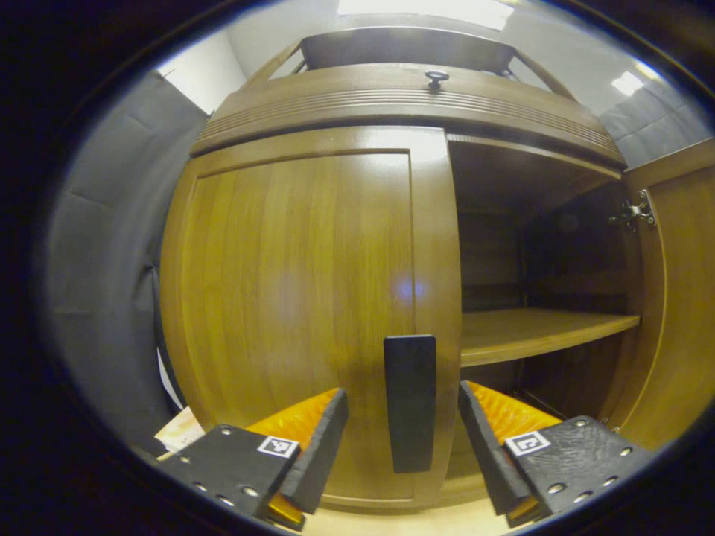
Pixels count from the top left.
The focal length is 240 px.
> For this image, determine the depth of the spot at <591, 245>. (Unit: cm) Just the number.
24.1
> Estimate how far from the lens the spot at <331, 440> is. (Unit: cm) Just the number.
9.5
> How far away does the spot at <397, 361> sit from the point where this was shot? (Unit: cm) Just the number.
14.2
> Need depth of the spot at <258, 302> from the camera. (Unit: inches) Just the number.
6.8
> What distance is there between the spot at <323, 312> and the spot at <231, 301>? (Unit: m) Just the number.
0.081
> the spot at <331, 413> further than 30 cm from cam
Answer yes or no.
no
